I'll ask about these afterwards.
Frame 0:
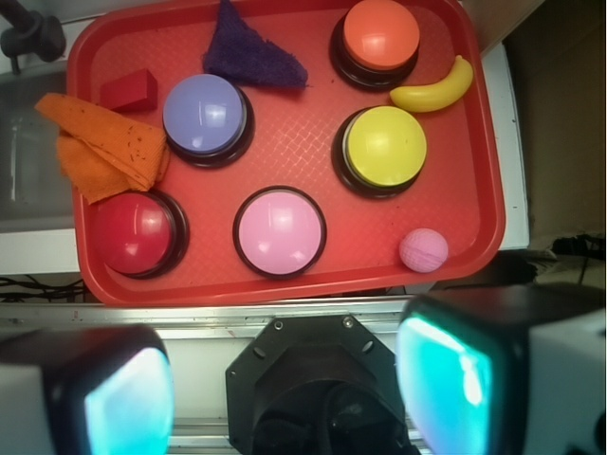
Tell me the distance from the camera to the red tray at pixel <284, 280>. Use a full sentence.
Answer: Along the camera's viewing axis, the red tray at pixel <284, 280> is 30.1 cm out.
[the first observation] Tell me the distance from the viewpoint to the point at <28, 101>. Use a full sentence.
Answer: The distance between the camera and the point at <28, 101> comes out to 31.7 cm.
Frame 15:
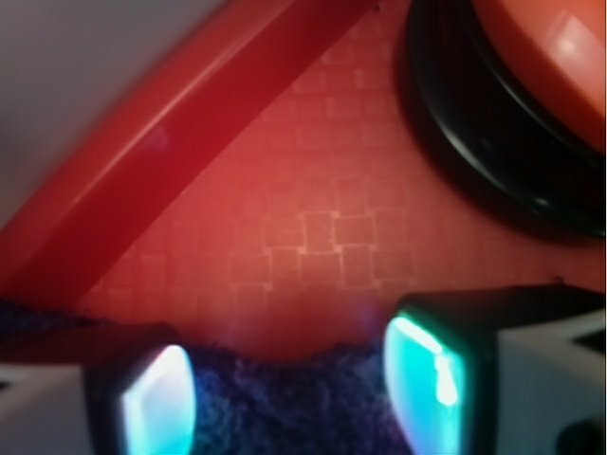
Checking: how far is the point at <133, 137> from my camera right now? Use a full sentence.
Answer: The z-distance from the camera to the point at <133, 137> is 6.9 cm.
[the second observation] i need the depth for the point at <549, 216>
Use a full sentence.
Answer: Along the camera's viewing axis, the point at <549, 216> is 6.5 cm out.
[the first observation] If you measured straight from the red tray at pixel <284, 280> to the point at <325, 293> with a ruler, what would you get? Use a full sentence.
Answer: The 3D distance between the red tray at pixel <284, 280> and the point at <325, 293> comes to 4.2 cm.
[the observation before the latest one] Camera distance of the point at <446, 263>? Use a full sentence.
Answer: Looking through the camera, the point at <446, 263> is about 30.8 cm away.
